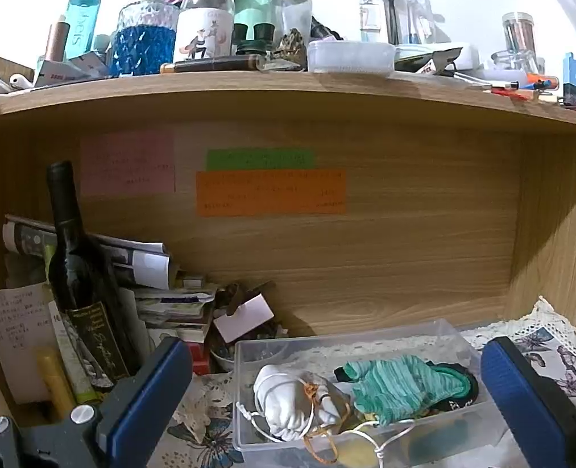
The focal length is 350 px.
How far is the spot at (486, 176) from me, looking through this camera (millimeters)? I'd estimate 483 millimeters.
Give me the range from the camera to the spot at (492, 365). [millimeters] Roughly 89 millimeters from the viewpoint.
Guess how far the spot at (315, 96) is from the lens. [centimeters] Looks like 26.2 centimeters.
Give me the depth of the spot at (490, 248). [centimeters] About 51.3 centimeters.
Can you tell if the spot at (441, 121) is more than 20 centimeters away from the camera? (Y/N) Y
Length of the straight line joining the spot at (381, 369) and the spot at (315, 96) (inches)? About 9.3 inches apart.
